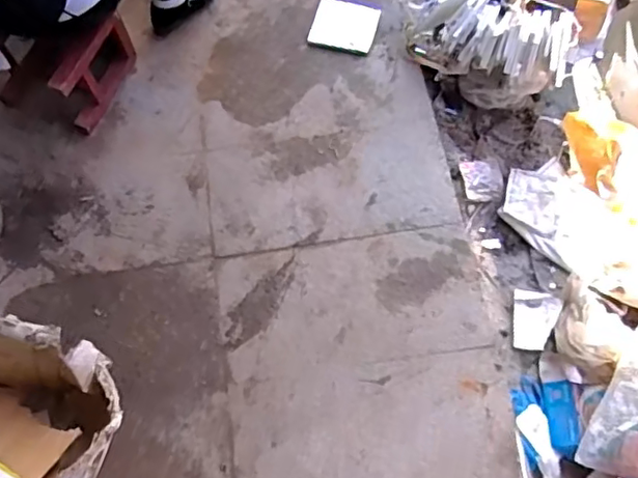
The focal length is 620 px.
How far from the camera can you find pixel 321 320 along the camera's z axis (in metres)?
1.352

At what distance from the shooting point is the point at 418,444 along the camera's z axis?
1260 millimetres

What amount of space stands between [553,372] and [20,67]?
1.457m

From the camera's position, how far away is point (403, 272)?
1.400 meters

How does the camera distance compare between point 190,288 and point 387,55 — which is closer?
point 190,288

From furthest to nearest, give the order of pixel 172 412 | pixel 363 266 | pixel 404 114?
pixel 404 114
pixel 363 266
pixel 172 412

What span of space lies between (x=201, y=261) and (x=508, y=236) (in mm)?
744

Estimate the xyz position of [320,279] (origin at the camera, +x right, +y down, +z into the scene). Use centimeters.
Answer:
(0.2, 9.1, 138.8)

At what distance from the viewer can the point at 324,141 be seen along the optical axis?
152.5 cm

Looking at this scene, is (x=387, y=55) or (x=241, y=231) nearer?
(x=241, y=231)

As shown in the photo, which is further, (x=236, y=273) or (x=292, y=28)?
(x=292, y=28)

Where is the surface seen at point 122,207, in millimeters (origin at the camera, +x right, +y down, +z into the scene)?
(-469, -75, 1458)

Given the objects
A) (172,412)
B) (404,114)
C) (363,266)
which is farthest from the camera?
(404,114)

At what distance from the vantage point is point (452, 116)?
1.639m

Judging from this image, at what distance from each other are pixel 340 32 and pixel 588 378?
3.386ft

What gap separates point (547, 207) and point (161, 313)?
0.963 m

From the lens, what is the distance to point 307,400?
128.7 centimetres

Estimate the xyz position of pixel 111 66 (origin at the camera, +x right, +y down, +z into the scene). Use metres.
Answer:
(-0.518, -0.430, 1.527)

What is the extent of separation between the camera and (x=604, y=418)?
1237mm

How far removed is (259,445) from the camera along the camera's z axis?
4.106 ft

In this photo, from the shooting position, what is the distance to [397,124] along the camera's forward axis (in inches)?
60.23

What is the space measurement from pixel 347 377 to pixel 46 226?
2.574ft

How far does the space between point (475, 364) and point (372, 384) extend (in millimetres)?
222
